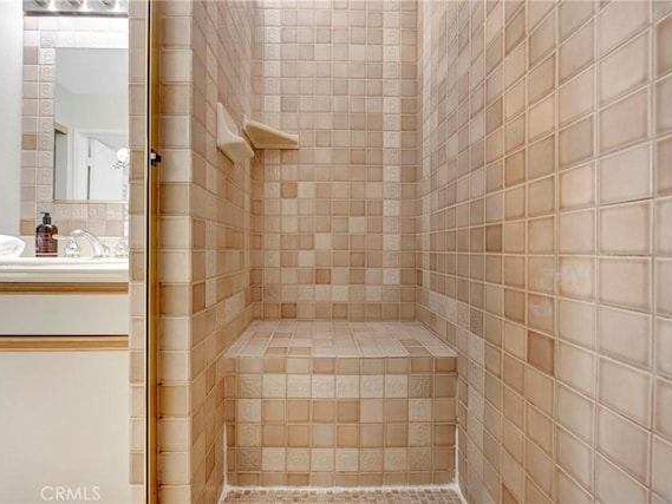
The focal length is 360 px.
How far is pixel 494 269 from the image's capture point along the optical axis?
3.21ft

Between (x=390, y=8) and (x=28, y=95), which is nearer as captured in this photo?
(x=28, y=95)

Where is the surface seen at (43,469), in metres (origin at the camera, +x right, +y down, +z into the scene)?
(-0.80, 0.60, 0.96)

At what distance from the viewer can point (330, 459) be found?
47.7 inches

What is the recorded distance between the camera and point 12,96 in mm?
1104

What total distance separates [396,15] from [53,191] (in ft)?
5.83

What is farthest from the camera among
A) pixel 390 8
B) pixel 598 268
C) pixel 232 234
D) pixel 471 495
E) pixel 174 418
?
pixel 390 8

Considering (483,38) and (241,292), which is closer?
(483,38)

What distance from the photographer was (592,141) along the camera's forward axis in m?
0.63

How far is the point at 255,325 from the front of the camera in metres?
1.69

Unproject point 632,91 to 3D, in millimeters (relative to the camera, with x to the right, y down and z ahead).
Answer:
(441, -240, 548)

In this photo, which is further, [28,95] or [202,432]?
[28,95]

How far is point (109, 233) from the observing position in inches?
48.5

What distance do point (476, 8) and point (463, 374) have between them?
115 centimetres

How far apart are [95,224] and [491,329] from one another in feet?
4.48

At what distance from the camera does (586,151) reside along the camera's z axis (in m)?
0.64

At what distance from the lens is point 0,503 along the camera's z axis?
36.0 inches

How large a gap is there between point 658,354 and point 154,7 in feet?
4.04

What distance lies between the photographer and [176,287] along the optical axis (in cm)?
91

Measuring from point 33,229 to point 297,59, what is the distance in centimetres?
139

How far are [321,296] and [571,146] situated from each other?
1338mm

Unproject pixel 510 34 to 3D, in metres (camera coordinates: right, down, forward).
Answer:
(0.43, -0.54, 0.90)

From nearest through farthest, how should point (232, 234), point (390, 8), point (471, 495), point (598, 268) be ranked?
point (598, 268), point (471, 495), point (232, 234), point (390, 8)
